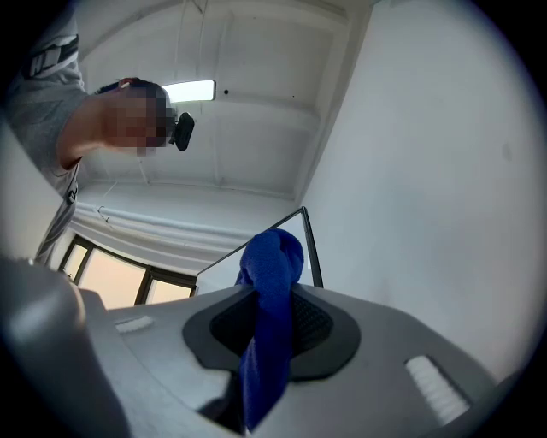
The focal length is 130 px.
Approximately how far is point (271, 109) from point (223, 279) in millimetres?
1979

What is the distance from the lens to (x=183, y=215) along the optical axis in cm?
164.6

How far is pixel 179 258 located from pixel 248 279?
1.785 metres

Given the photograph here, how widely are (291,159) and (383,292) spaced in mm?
2015

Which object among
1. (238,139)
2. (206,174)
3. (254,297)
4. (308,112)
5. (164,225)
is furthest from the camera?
(206,174)

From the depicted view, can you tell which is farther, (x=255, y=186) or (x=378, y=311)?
(x=255, y=186)

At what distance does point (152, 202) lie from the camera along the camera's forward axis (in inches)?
65.23

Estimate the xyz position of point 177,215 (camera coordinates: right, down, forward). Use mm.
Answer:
(-1381, -74, 1622)

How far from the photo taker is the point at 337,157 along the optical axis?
89.3cm

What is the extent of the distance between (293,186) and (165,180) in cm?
245.4

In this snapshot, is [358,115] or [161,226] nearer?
[358,115]

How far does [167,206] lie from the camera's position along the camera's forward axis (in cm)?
167.2

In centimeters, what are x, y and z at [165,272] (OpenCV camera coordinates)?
(-149.2, 72.3, 141.8)

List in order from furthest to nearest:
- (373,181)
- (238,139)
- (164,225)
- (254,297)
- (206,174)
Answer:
(206,174) → (238,139) → (164,225) → (373,181) → (254,297)

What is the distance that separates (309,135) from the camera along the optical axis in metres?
1.676

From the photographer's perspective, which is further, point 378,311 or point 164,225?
point 164,225

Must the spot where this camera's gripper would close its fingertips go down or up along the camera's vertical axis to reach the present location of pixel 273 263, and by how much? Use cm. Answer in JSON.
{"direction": "up", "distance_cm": 2.0}

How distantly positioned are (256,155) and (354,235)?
180.5 centimetres

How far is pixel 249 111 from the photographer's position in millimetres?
1427

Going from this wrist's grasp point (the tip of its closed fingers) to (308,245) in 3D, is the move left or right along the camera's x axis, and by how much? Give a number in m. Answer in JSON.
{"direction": "right", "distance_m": 0.120}

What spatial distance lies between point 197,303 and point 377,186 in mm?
757

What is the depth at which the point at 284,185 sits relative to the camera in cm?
227.5

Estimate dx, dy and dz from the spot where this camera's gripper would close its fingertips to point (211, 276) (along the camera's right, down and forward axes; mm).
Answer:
(-453, 368, 763)

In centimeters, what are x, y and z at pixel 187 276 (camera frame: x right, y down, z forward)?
(-114.3, 75.4, 146.9)

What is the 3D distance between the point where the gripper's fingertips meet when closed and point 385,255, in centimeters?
59.7

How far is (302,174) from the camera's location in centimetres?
197.5

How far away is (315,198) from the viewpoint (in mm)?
1204
